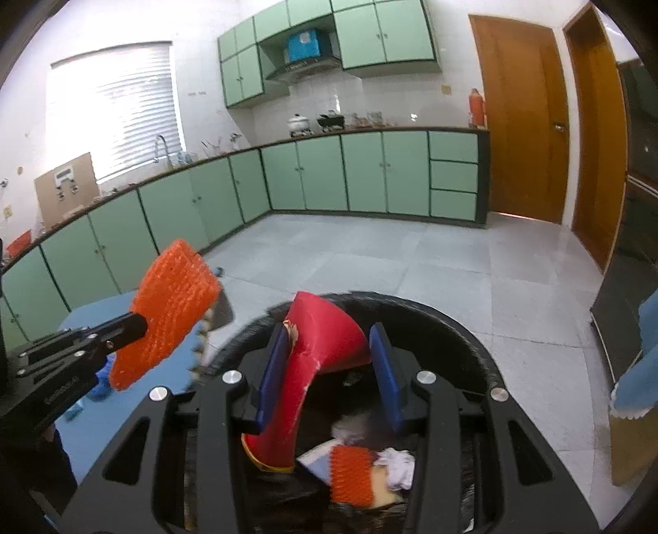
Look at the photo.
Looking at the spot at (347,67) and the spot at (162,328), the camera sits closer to the spot at (162,328).
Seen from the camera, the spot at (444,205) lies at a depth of 1.74 m.
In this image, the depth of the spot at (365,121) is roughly 1.85 m.
